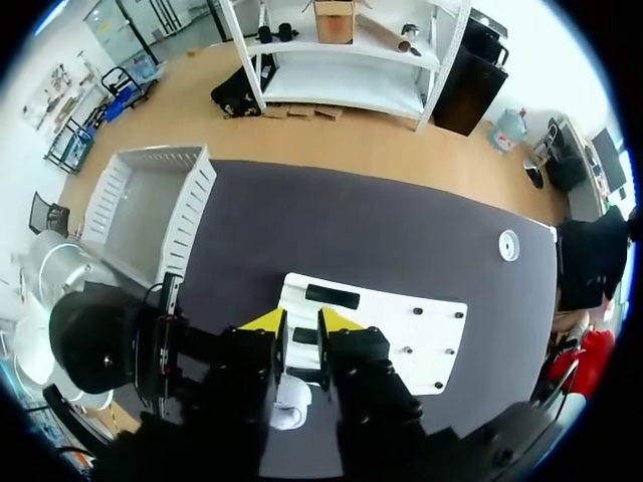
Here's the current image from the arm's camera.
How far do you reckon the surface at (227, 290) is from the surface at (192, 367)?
0.5 feet
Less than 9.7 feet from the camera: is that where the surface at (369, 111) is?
yes
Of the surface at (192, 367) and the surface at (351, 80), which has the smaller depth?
the surface at (192, 367)
